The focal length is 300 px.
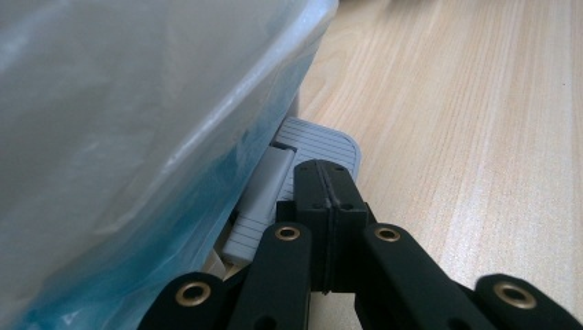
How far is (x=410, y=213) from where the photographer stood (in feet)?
0.402

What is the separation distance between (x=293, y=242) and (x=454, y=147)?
0.111m

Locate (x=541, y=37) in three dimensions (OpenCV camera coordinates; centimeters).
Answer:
(15.9, -8.2, 18.9)

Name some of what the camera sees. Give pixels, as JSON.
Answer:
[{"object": "ribbed grey pedal", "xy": [301, 157]}, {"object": "bag", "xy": [124, 138]}]

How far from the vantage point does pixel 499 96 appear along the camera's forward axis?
16.0 centimetres

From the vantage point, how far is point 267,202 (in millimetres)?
101

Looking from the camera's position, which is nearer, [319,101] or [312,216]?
[312,216]

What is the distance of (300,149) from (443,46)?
0.134 meters

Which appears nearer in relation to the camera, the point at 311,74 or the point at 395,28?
the point at 311,74

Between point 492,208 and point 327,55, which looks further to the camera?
point 327,55

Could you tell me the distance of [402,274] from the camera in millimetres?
55

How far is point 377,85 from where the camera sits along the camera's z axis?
0.571ft

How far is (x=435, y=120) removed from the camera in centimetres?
15.4

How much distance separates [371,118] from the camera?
158 mm

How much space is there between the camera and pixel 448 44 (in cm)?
19.4

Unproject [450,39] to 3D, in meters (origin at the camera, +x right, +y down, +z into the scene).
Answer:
(0.106, -0.084, 0.197)

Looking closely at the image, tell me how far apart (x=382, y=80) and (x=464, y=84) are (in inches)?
1.76
